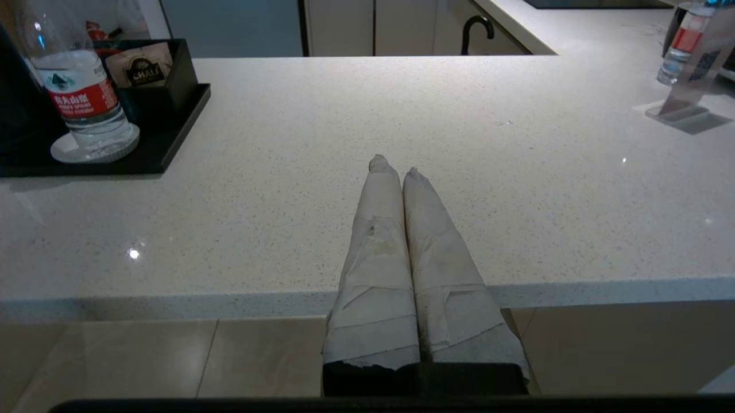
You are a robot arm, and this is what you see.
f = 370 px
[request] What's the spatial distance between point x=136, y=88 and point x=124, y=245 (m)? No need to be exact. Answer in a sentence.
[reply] The estimated distance from point x=124, y=245 to point x=136, y=88 is 0.25 m.
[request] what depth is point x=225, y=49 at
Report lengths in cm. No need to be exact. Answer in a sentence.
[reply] From the viewpoint of this photo, point x=225, y=49 is 172 cm away.
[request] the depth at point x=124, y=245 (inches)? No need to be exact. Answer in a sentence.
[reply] From where the picture was taken, point x=124, y=245 is about 15 in away.
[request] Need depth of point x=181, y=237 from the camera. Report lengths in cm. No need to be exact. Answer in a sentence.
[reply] Point x=181, y=237 is at a depth of 38 cm.
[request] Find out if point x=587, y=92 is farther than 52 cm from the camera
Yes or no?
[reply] yes
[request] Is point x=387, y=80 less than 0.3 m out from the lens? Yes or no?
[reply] no
